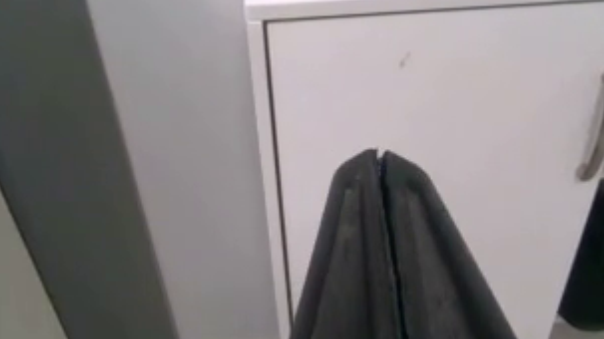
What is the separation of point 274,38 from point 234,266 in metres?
0.558

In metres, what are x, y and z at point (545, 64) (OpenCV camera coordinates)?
(0.165, -0.071, 0.442)

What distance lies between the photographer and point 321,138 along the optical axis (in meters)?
0.464

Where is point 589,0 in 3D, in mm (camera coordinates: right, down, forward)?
(186, -109, 421)

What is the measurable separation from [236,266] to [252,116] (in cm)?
24.8

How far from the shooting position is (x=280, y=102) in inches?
17.50

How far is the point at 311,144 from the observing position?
46.7 centimetres

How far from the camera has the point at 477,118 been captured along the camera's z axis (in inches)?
18.21

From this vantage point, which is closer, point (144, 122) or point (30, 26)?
point (30, 26)

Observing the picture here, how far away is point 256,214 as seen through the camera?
2.843ft

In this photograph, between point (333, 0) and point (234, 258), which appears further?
point (234, 258)

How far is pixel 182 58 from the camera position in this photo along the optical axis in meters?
0.733

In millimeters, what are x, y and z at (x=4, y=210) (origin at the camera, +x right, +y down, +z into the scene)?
(-215, 30, 480)

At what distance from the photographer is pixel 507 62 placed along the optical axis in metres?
0.439

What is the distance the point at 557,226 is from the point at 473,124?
0.445ft

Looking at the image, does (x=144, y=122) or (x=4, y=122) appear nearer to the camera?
(x=4, y=122)

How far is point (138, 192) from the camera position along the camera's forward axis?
32.90 inches

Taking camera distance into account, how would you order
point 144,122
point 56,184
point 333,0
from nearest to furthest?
point 333,0
point 56,184
point 144,122

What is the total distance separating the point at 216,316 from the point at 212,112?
0.359 metres

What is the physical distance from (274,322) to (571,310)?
1.507 feet

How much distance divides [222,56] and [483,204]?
0.356 m

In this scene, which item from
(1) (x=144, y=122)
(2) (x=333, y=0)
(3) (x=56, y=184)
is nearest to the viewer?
(2) (x=333, y=0)

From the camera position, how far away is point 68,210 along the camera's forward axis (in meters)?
0.583
